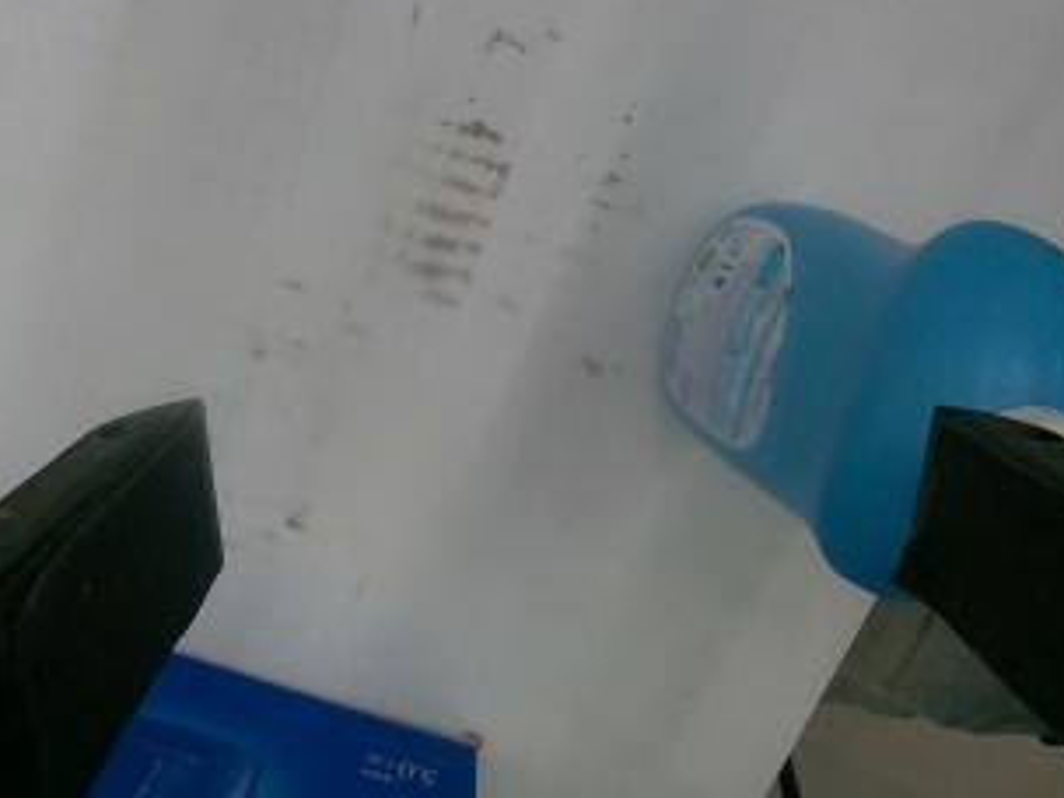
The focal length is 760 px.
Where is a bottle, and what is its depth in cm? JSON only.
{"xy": [859, 379], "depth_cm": 16.2}
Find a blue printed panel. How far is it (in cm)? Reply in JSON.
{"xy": [285, 750], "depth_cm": 31.4}
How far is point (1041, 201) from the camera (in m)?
0.300
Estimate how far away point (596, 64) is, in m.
0.286
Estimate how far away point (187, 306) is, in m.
0.307
